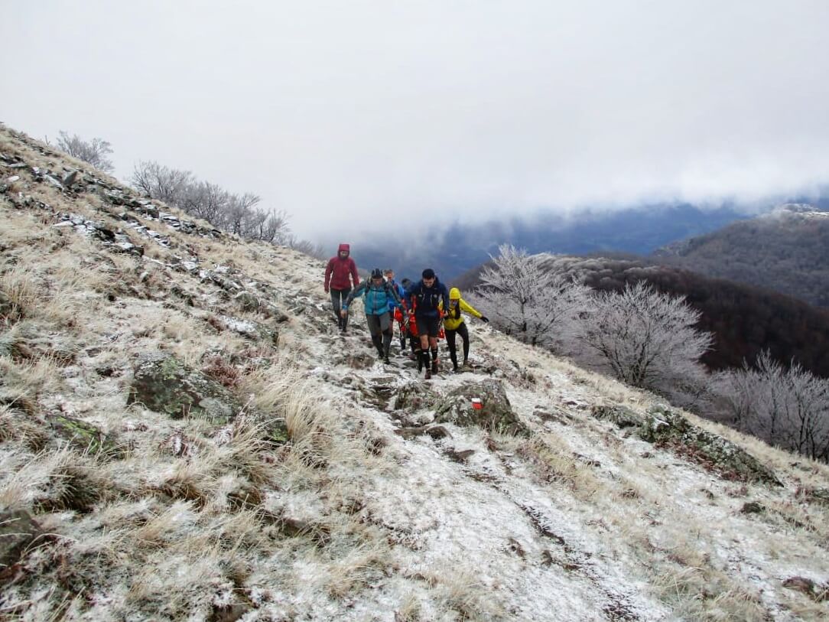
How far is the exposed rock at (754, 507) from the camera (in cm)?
586.3
